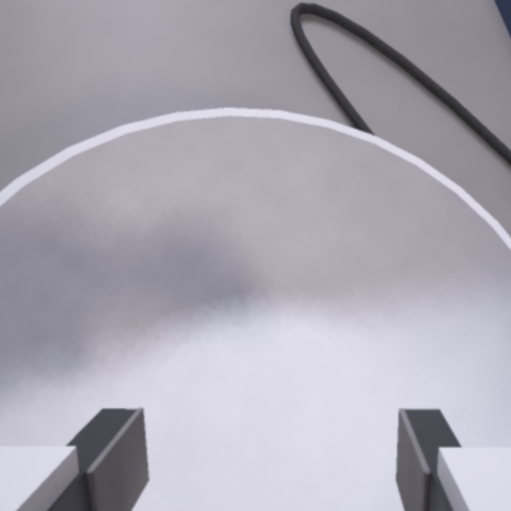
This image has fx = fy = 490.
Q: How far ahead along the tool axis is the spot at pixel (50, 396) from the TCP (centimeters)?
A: 3.2
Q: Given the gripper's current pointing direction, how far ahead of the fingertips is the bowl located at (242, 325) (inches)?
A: 2.5
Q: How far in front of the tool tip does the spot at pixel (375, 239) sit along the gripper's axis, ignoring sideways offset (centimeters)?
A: 7.4
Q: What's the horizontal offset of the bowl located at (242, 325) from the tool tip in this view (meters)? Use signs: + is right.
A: -0.016
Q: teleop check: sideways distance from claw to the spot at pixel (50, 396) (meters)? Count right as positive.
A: -0.070
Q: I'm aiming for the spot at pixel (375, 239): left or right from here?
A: right
